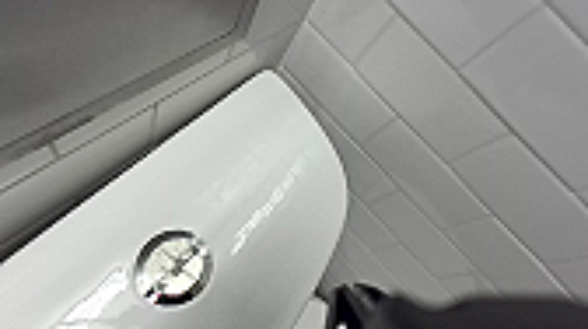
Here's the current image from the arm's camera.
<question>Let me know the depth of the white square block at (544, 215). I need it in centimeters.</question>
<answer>33.0 cm</answer>
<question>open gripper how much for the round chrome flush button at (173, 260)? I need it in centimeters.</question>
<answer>6.1 cm</answer>
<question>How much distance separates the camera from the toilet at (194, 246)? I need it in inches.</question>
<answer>11.2 in</answer>
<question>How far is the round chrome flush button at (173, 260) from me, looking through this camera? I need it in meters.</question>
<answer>0.274 m</answer>
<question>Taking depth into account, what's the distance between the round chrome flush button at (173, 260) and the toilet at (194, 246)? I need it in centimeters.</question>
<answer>2.1 cm</answer>
